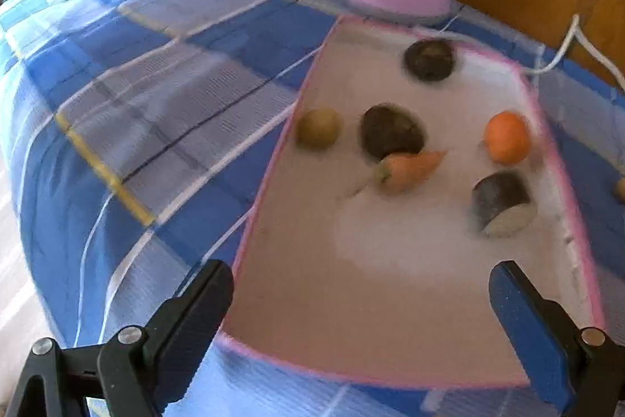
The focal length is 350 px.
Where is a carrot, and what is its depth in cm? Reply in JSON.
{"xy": [398, 172], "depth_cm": 20.1}
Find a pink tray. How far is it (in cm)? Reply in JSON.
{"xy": [364, 287], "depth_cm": 17.1}
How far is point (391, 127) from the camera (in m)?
0.223
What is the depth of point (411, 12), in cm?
38.5
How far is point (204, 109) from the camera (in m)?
0.239
